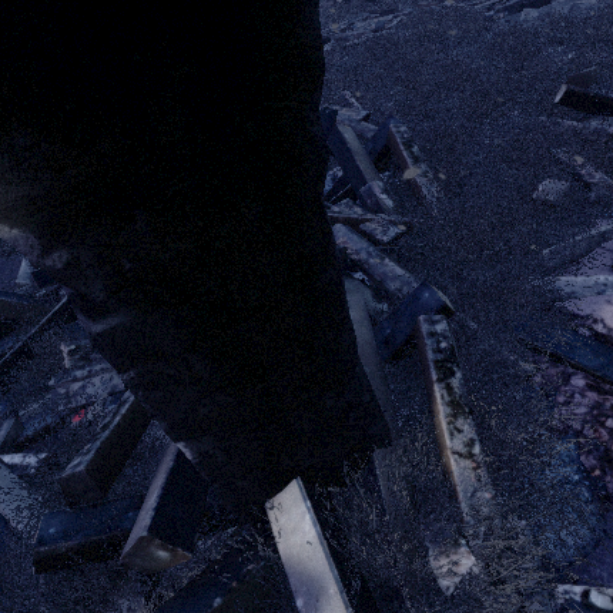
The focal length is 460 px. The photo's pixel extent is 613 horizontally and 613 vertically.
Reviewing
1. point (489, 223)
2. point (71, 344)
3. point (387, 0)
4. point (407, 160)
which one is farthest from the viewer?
point (387, 0)

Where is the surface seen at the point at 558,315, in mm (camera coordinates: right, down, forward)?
(1577, 49, 2917)

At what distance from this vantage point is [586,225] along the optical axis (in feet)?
11.4

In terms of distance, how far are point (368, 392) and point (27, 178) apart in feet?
5.29

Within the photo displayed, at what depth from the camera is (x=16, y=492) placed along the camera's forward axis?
293cm

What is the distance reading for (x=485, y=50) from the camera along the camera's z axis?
6.54 m

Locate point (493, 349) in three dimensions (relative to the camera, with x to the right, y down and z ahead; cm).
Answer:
(108, 24, 270)

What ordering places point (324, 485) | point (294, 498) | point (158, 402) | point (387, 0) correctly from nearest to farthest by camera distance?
point (158, 402) < point (294, 498) < point (324, 485) < point (387, 0)

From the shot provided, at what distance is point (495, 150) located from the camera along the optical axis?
4.35m

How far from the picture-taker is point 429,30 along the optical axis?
8.31m

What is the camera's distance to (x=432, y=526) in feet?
6.79

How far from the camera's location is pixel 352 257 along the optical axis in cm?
346

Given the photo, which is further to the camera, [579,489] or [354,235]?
[354,235]

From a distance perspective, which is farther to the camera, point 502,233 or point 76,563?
point 502,233

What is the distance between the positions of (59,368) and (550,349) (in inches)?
147

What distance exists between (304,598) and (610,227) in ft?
10.3

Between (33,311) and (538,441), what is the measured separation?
160 inches

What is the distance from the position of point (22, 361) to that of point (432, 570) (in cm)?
357

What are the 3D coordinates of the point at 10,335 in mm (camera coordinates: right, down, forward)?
(-2738, 259, 4166)

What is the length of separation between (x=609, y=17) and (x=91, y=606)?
28.3ft

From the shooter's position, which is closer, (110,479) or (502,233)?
(110,479)

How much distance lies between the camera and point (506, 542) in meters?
1.85

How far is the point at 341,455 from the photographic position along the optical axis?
7.13ft
